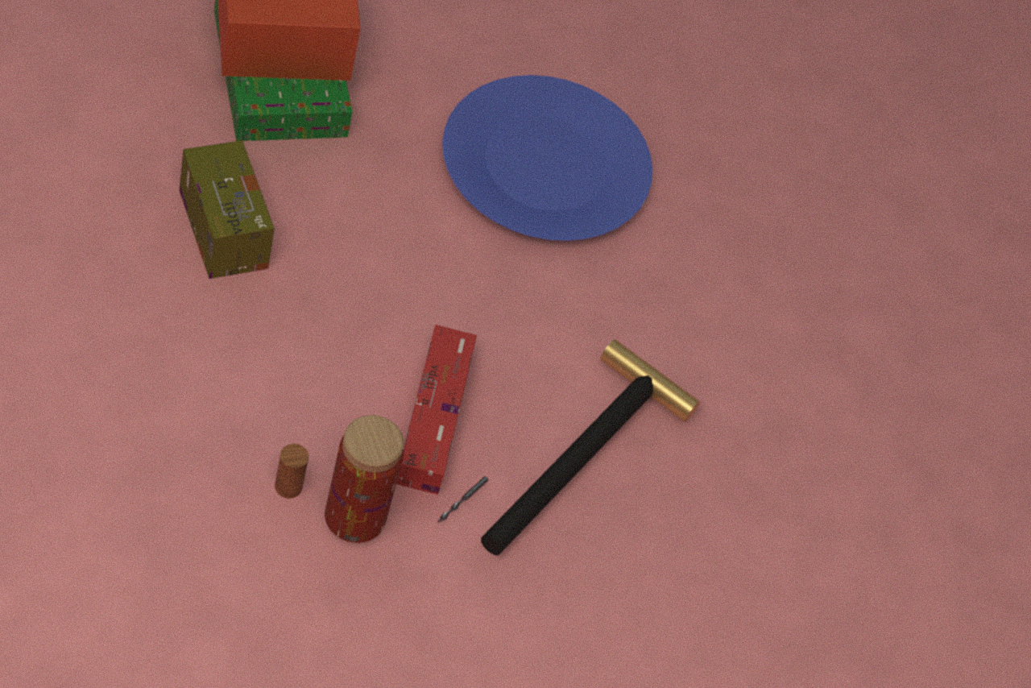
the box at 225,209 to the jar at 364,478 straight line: 0.37 m
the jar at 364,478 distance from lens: 2.04 m
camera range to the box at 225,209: 2.25 m
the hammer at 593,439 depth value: 2.23 m
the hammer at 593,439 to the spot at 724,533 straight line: 0.16 m
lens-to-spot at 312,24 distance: 2.34 m
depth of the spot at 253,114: 2.36 m
